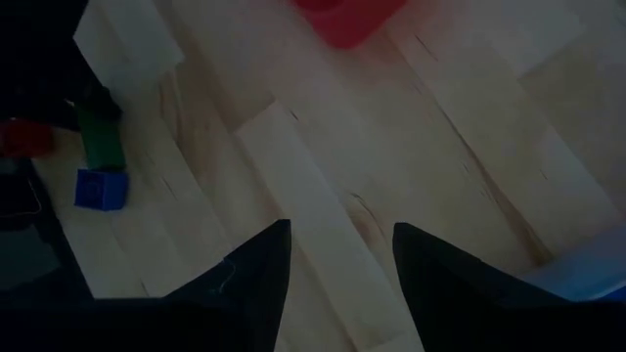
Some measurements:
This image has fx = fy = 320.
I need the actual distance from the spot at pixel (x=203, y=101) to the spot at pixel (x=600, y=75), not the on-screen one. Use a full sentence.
distance from the spot at pixel (x=203, y=101) to the spot at pixel (x=600, y=75) is roughly 272 mm

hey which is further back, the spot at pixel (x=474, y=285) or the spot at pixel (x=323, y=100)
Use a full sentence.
Comparing the spot at pixel (x=323, y=100) and the spot at pixel (x=474, y=285), the more distant object is the spot at pixel (x=323, y=100).

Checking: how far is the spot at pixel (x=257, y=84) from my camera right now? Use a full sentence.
Looking through the camera, the spot at pixel (x=257, y=84) is about 248 mm away.

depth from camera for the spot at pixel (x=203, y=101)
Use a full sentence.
The spot at pixel (x=203, y=101) sits 261 mm from the camera.

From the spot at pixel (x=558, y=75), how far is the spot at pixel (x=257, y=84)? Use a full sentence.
The 3D distance between the spot at pixel (x=558, y=75) and the spot at pixel (x=257, y=84) comes to 203 mm.

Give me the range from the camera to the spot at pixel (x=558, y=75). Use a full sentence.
From the lens, the spot at pixel (x=558, y=75) is about 194 mm away.

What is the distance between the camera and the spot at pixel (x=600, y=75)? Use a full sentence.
The spot at pixel (x=600, y=75) appears at a camera distance of 189 mm.

